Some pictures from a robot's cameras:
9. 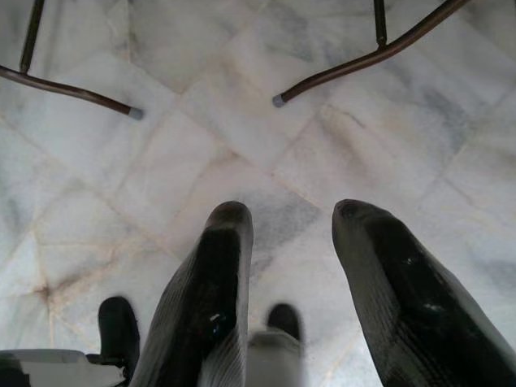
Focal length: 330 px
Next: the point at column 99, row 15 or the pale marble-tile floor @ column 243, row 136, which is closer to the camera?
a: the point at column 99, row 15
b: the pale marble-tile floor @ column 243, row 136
b
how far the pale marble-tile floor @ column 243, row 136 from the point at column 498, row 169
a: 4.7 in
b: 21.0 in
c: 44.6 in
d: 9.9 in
b
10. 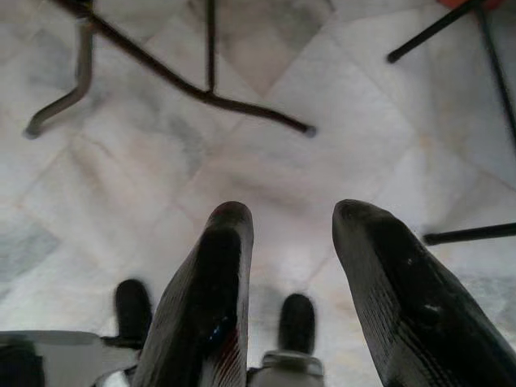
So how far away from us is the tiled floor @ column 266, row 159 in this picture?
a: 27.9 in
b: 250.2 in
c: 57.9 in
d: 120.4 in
a
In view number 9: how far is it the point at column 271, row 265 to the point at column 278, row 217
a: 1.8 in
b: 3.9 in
b
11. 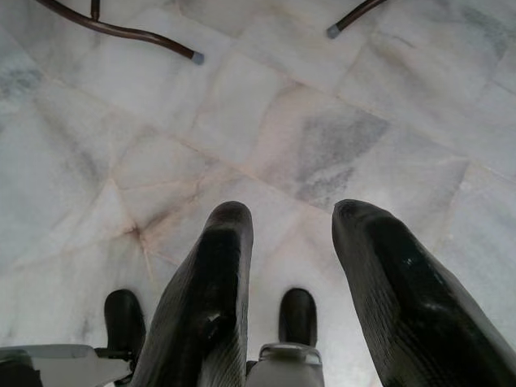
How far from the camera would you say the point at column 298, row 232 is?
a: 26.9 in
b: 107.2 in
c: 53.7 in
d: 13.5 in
a
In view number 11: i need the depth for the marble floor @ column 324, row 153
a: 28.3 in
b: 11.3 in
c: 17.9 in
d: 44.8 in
a
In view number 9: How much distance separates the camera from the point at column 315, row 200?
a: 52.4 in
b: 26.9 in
b
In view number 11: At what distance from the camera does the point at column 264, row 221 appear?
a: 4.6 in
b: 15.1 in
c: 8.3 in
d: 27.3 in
d
